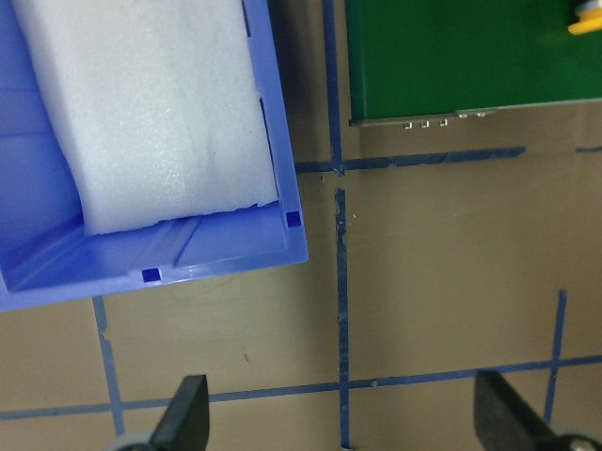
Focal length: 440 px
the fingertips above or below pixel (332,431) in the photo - Above.
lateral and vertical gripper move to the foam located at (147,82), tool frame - 13.7 cm to the left / 15.3 cm up.
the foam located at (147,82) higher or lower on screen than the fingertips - Higher.
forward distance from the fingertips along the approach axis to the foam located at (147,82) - 20.4 cm.
